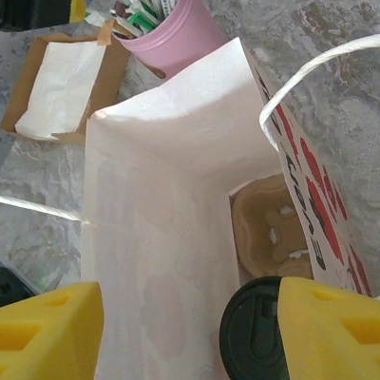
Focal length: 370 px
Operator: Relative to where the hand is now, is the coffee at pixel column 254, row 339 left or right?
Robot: Hmm, right.
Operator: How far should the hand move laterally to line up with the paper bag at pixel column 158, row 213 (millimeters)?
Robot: Just about 22 millimeters left.
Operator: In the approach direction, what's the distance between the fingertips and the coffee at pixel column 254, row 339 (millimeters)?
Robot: The coffee at pixel column 254, row 339 is 114 millimeters ahead.
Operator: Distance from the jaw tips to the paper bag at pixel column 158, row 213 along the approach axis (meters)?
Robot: Approximately 0.168 meters.
